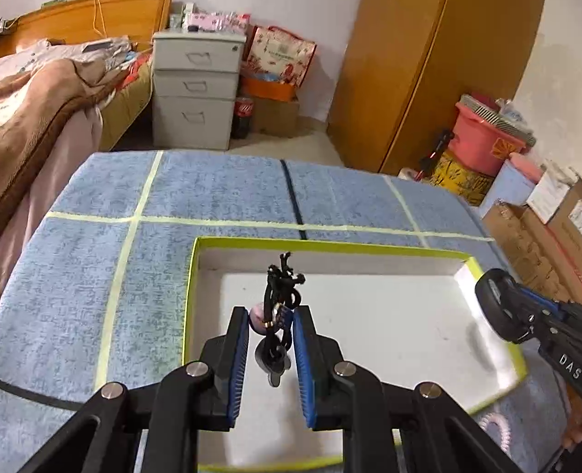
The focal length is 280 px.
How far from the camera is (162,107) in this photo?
1.10 m

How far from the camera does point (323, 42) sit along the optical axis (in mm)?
1391

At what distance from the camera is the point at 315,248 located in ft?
0.72

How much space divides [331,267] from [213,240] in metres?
0.10

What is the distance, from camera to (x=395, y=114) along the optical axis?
99.1cm

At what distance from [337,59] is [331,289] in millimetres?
1710

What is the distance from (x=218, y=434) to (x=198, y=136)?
1.34 meters

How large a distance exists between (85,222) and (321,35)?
168.9cm

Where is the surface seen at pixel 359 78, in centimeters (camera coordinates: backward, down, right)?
(-127.5, -82.2, 37.3)

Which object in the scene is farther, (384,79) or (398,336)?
(384,79)

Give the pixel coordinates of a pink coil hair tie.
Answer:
[498, 431]

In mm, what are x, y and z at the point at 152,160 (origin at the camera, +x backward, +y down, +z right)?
(-298, -92, -163)

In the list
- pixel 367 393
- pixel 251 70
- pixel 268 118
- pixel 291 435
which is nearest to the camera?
pixel 367 393

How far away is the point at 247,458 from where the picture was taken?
122mm

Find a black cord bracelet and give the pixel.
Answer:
(279, 293)

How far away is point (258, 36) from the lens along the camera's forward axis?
47.53 inches

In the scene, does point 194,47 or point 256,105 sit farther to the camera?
point 256,105

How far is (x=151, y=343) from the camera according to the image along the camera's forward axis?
6.20 inches

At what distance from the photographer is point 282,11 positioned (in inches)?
48.19
